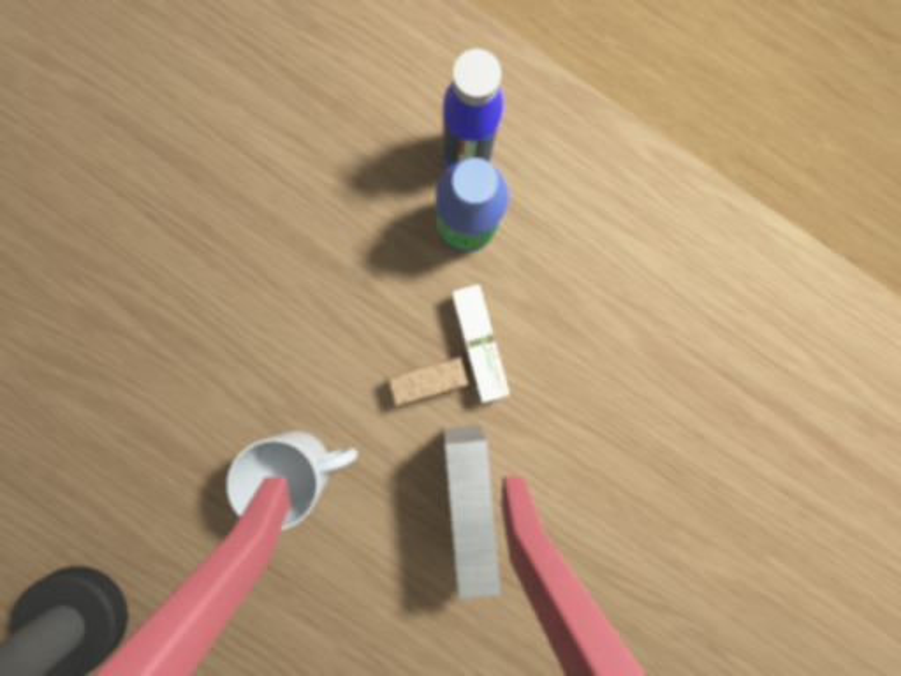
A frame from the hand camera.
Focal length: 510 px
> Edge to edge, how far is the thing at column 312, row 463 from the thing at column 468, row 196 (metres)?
0.192
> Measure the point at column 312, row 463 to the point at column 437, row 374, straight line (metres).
0.123
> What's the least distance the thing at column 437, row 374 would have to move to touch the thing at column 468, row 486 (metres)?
0.033
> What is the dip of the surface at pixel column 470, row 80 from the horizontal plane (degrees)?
1
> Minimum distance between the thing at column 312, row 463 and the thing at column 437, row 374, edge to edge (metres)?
0.050
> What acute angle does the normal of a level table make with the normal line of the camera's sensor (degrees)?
1
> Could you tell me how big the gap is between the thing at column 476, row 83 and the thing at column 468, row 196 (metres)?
0.014
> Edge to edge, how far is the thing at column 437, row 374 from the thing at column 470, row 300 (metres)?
0.008
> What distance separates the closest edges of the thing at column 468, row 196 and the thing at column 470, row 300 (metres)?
0.033
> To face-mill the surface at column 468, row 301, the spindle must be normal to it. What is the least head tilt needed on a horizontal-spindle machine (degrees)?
90
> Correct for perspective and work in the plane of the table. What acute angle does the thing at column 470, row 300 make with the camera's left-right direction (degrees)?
75
